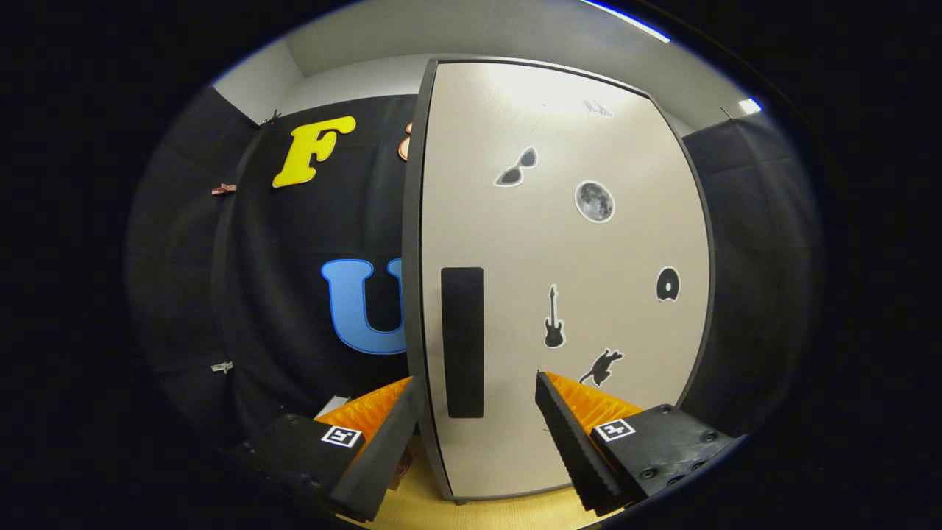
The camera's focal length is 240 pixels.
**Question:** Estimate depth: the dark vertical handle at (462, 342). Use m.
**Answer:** roughly 0.205 metres

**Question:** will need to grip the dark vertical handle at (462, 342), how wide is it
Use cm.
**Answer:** roughly 3.6 centimetres

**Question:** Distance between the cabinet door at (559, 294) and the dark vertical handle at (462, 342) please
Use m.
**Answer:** roughly 0.101 metres

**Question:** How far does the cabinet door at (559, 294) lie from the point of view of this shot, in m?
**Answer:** roughly 0.211 metres

